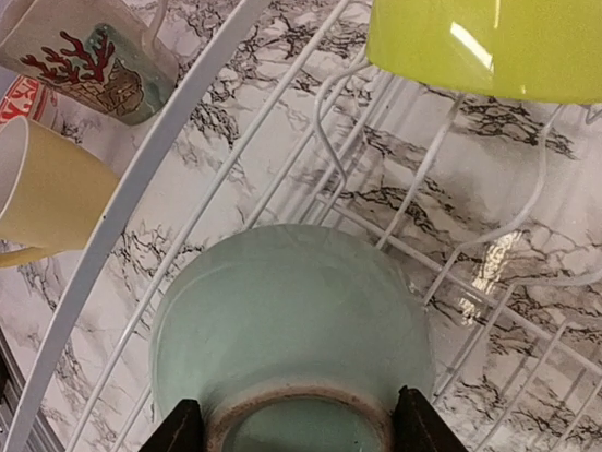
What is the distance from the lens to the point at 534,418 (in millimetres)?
141

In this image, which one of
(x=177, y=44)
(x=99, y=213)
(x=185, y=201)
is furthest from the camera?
(x=177, y=44)

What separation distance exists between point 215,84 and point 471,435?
27.7 centimetres

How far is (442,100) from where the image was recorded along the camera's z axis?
19.6 cm

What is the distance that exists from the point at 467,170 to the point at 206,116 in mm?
179

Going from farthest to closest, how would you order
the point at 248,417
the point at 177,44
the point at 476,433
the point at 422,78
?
the point at 177,44 → the point at 476,433 → the point at 422,78 → the point at 248,417

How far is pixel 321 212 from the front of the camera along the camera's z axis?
20.7 cm

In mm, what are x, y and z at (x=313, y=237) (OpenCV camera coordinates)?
(4, 4, 121)

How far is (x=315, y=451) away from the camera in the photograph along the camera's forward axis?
0.281 feet

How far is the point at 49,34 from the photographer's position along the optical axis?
0.17 m

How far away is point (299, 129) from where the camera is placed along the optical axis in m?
0.23

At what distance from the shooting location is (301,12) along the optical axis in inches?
9.87

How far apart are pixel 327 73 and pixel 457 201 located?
116 mm

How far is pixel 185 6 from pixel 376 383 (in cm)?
35.8

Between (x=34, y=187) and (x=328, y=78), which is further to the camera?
(x=328, y=78)

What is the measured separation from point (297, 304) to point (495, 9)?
0.10m

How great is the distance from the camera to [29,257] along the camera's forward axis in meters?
0.23

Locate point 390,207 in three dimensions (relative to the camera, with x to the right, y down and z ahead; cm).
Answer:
(4.7, -0.9, 19.4)

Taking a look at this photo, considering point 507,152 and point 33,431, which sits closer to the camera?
point 507,152

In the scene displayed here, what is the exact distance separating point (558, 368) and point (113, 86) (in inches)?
12.67

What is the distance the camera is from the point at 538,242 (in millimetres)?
161

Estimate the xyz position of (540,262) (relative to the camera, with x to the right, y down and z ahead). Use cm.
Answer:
(11.8, 1.8, 15.9)

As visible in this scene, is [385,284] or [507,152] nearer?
[385,284]
